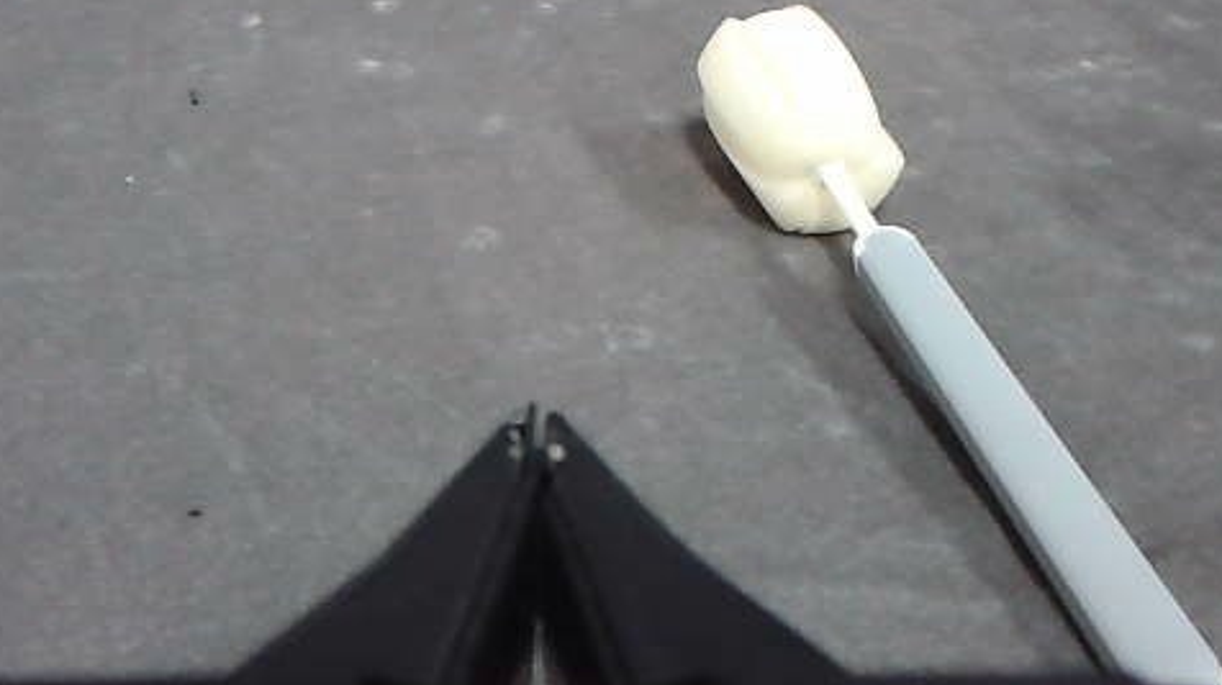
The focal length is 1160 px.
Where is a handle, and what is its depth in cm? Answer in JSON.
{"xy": [1100, 573], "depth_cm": 25.0}
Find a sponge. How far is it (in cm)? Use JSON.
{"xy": [786, 93], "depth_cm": 38.0}
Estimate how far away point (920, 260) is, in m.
0.33
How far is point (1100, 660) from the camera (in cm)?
24.8
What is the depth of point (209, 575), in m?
0.28
